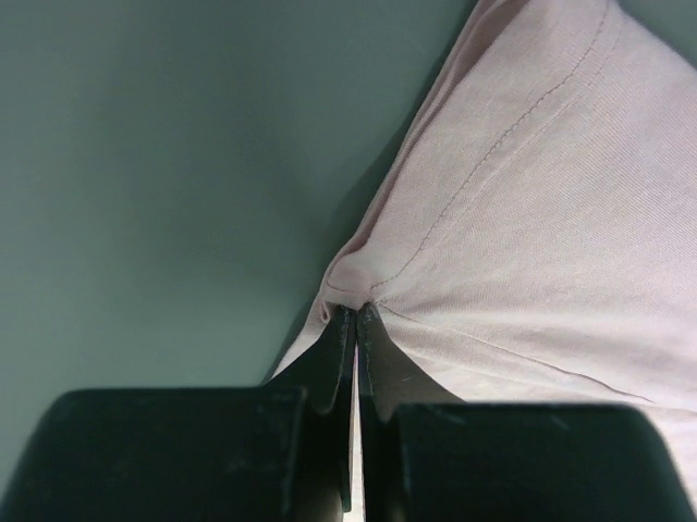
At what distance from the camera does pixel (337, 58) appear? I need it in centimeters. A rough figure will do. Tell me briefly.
Pixel (337, 58) is at a depth of 11 cm.
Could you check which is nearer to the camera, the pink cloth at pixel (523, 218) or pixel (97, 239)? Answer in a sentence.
Of the pink cloth at pixel (523, 218) and pixel (97, 239), the lower depth value goes to pixel (97, 239).
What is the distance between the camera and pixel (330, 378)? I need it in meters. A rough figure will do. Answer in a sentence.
From where the picture was taken, pixel (330, 378) is about 0.08 m away.
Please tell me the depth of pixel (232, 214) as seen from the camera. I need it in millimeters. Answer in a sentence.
The estimated depth of pixel (232, 214) from the camera is 125 mm.
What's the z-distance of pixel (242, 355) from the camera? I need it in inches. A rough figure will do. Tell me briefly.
The camera is separated from pixel (242, 355) by 6 in.
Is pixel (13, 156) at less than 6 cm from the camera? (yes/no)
no
